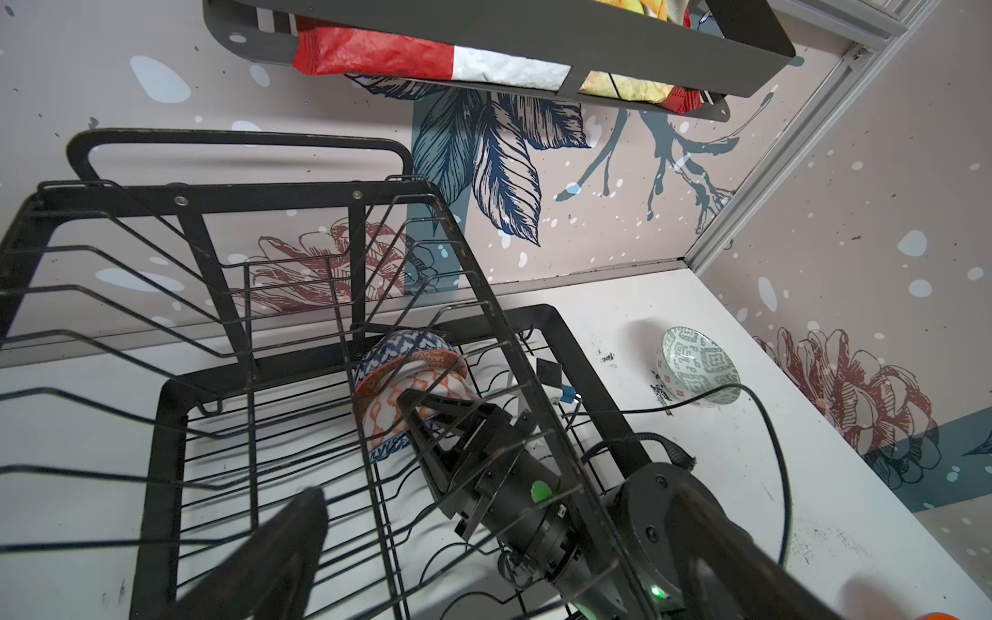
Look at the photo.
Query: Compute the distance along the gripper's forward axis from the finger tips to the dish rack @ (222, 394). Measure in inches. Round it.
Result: 8 in forward.
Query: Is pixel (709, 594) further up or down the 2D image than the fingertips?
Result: In the 2D image, pixel (709, 594) appears further down.
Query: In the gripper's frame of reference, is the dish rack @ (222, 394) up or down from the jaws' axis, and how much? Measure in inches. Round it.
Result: Move the gripper 5 in down.
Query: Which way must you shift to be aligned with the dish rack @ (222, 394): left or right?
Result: Going by the photo, left.
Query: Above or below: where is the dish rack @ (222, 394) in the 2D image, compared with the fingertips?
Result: The dish rack @ (222, 394) appears above the fingertips in the 2D image.
